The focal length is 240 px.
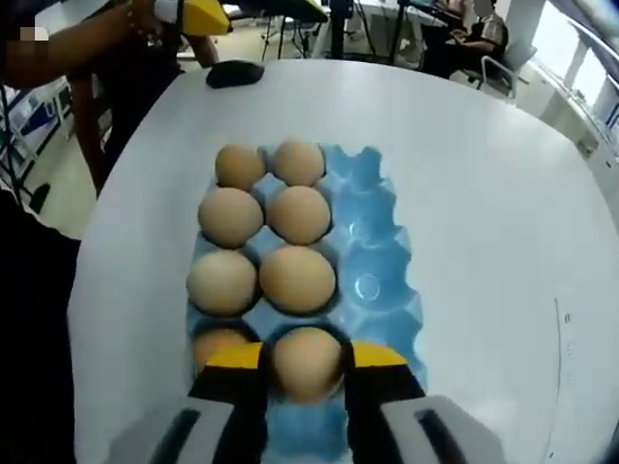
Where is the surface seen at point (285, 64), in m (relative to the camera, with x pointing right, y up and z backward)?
(-0.042, 0.306, -0.353)

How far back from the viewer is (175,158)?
0.783 feet

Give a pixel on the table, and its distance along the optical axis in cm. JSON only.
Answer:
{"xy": [484, 158], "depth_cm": 25.3}

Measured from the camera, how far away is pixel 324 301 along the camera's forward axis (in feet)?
0.424

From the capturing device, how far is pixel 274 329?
0.402 ft

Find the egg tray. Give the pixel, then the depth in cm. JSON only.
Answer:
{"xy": [378, 283], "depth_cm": 15.1}

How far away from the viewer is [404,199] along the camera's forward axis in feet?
0.699

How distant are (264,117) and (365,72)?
0.223 m

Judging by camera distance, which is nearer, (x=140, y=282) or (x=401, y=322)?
(x=401, y=322)

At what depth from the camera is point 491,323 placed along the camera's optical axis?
0.512 feet

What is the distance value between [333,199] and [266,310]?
0.088m

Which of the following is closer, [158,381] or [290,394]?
[290,394]

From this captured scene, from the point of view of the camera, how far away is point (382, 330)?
0.137 m

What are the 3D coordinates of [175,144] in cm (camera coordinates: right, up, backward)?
(-16.9, 11.0, -25.0)

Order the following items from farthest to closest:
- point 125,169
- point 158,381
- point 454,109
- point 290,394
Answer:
point 454,109 → point 125,169 → point 158,381 → point 290,394

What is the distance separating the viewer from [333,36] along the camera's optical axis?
0.467 meters

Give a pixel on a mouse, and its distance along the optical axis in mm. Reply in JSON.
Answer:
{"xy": [236, 72], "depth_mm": 302}

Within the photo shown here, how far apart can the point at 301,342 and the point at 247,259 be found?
0.061 m

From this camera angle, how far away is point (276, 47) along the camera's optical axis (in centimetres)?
207.2

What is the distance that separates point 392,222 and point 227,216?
116 millimetres
